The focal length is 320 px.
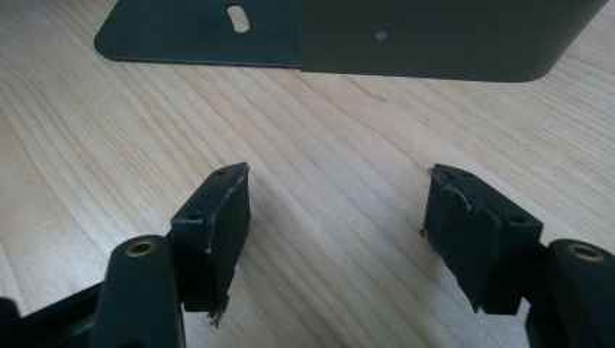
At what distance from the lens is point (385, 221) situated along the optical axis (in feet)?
0.35

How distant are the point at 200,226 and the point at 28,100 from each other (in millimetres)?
131

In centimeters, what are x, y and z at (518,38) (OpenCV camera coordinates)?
(8.2, -5.3, 12.2)

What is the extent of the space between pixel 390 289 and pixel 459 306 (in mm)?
21

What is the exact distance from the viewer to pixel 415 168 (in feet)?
0.39

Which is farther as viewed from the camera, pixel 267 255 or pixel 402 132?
pixel 402 132

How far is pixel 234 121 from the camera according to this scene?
12.9 cm

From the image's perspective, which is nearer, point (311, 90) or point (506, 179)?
point (506, 179)

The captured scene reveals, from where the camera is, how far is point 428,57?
132 mm

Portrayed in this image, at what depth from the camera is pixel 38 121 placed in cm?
13.0

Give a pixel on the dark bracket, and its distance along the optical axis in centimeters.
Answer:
(405, 36), 12.4 centimeters

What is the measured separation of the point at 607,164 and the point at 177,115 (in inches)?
6.66

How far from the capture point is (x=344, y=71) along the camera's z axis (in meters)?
0.14

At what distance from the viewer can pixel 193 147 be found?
0.12 meters

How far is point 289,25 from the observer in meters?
0.16

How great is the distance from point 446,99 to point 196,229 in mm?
118

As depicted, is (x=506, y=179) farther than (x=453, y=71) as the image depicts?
No

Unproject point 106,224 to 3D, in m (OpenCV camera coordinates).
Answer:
(-0.069, 0.017, 0.108)

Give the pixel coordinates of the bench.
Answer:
[109,131]
